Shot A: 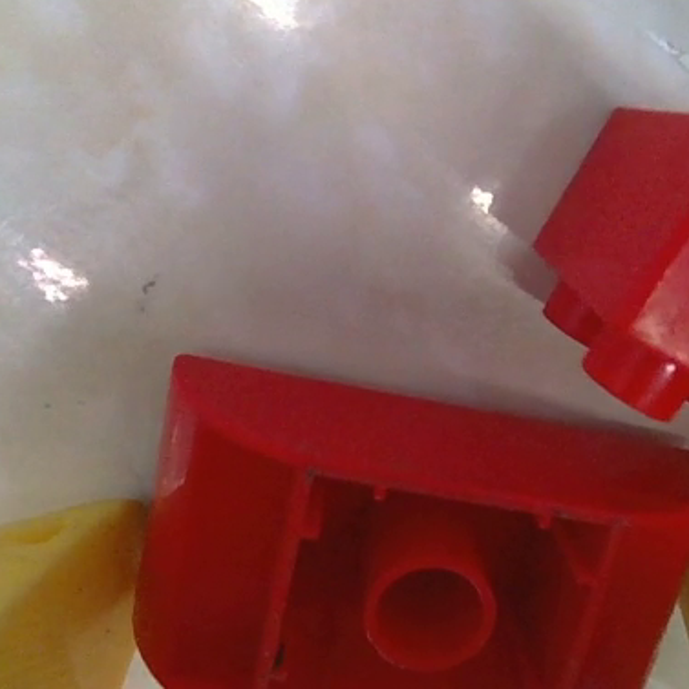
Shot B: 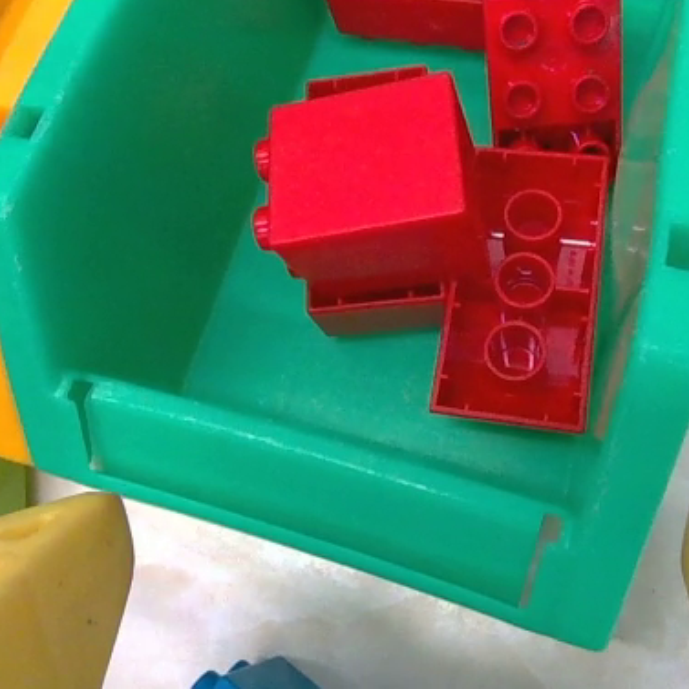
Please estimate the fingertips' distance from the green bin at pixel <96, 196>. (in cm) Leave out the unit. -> 8.9
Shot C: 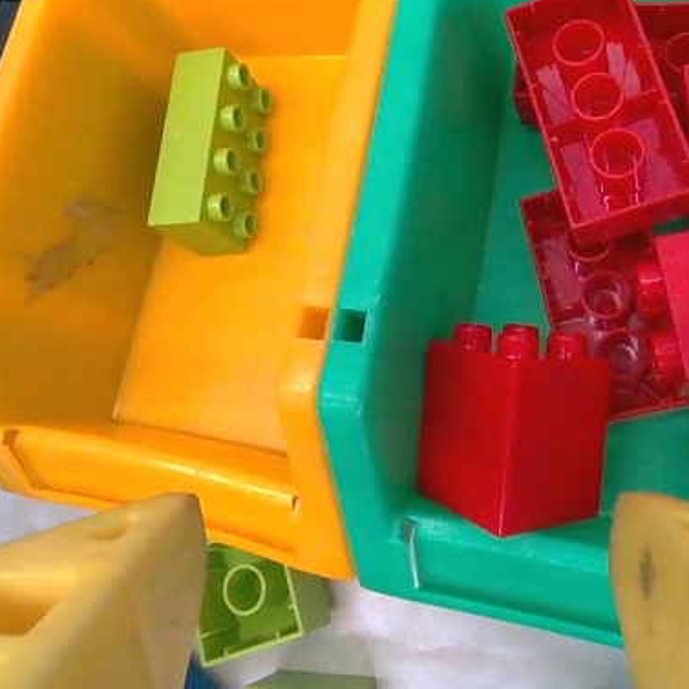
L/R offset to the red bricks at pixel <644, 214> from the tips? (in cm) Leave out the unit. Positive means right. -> 5.7
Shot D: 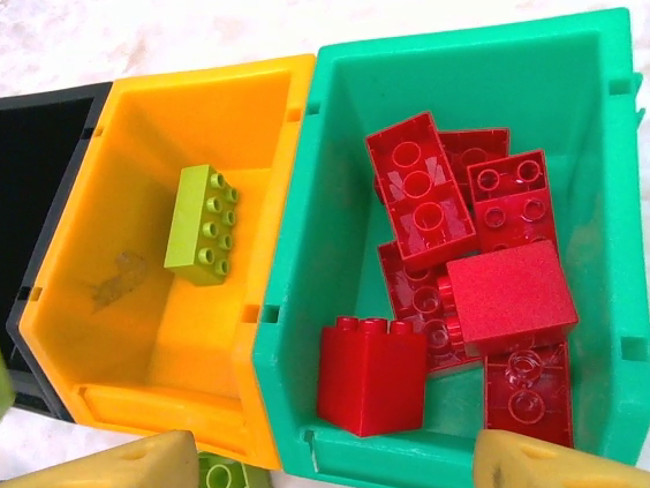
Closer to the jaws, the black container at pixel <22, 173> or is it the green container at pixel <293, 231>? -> green container
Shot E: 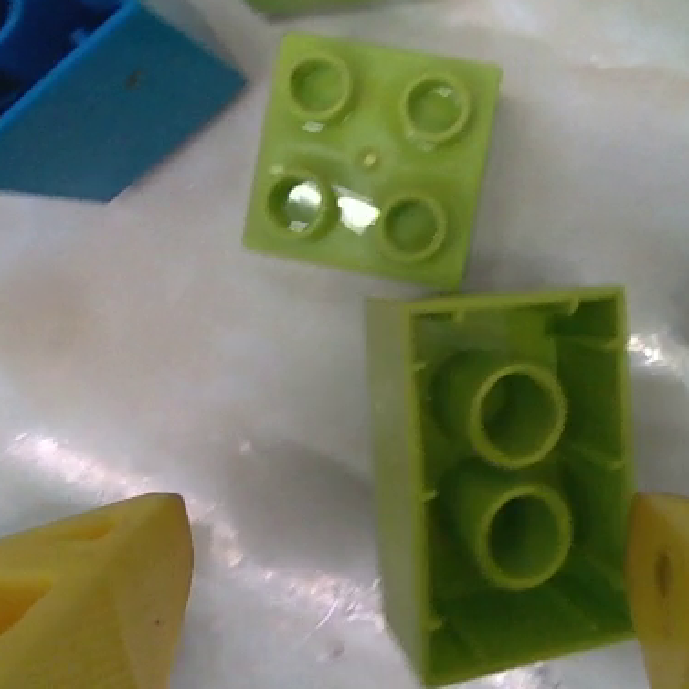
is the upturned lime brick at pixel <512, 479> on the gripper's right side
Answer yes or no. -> yes
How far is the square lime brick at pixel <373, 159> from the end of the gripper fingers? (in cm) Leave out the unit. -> 5.0
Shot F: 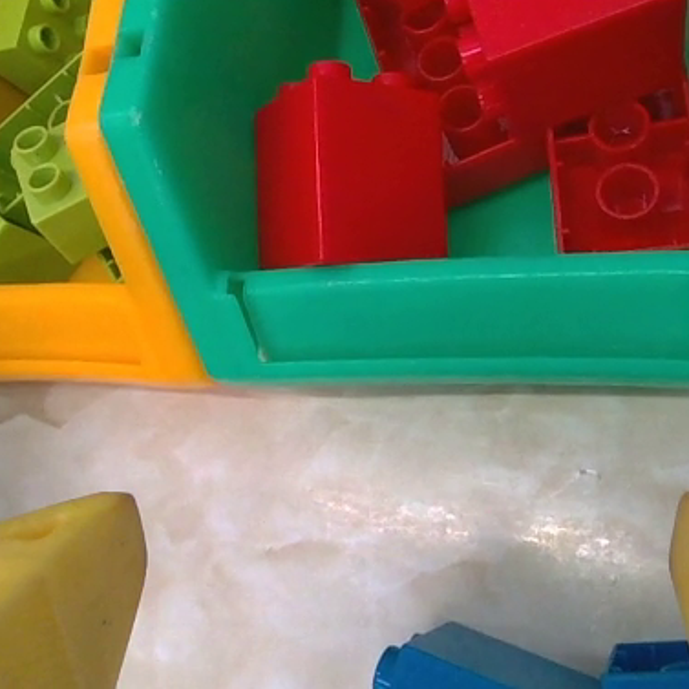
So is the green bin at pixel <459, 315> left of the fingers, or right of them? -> right
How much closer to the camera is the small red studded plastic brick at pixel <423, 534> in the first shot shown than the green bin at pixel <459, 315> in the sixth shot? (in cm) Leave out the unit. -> 6.5
